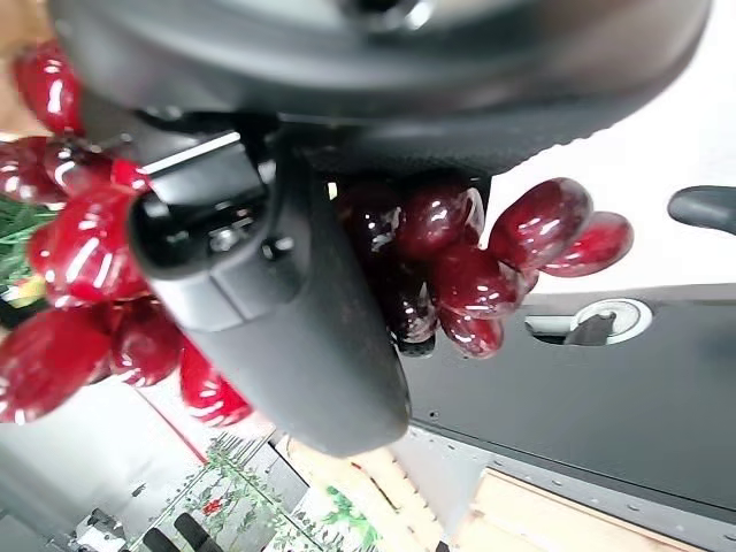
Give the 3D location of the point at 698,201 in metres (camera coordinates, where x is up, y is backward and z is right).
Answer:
(0.125, -0.521, 0.504)

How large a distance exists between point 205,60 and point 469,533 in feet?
2.144

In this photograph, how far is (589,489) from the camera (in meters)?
0.436

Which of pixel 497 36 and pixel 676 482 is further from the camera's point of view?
pixel 676 482

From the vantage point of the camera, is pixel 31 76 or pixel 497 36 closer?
pixel 497 36

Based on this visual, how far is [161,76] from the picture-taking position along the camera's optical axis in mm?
44

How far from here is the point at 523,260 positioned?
0.307 feet

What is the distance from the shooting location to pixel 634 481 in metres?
0.408

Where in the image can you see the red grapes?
[81, 265]

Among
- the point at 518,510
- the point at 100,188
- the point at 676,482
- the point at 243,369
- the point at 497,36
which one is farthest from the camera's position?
the point at 518,510

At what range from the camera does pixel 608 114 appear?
0.185 feet

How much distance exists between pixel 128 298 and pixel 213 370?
2.8 centimetres

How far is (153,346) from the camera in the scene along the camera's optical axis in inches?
3.54

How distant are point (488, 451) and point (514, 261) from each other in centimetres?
54.5

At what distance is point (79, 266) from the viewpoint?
0.080 meters

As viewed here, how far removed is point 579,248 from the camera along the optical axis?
3.87 inches

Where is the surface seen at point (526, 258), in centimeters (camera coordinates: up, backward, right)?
(0.7, -9.3, 4.3)
